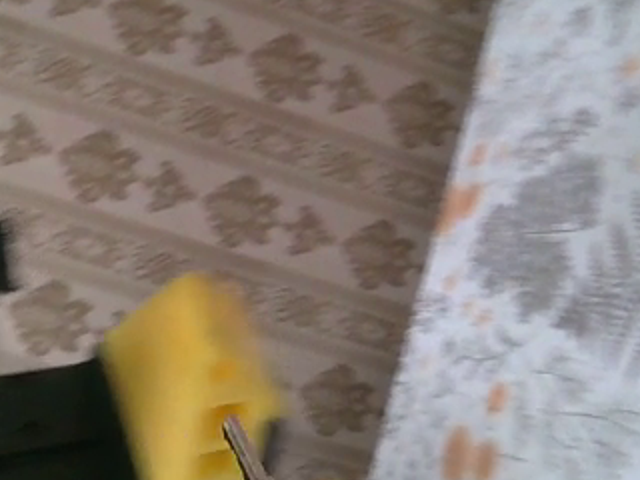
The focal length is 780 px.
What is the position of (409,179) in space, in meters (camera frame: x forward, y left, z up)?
(0.757, -0.085, 0.059)

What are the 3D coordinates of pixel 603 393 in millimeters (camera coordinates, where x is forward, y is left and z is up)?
(379, -135, -73)

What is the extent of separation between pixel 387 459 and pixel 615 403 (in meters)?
0.279

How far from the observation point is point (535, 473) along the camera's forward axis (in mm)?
413

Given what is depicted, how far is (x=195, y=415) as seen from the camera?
159 millimetres

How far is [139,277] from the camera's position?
0.699m

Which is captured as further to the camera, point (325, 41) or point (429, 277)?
point (325, 41)

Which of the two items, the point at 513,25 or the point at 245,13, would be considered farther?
the point at 245,13

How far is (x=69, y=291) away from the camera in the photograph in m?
0.685

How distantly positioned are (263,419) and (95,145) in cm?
57.2

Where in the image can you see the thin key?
(247, 457)

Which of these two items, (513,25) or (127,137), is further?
(127,137)

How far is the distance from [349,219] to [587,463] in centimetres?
40.1

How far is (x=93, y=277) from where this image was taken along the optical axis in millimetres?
690

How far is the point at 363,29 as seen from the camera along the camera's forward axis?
2.471 feet

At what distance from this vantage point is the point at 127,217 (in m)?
0.698

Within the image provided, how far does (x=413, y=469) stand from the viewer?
0.565 m

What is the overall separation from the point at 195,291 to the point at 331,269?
22.83 inches
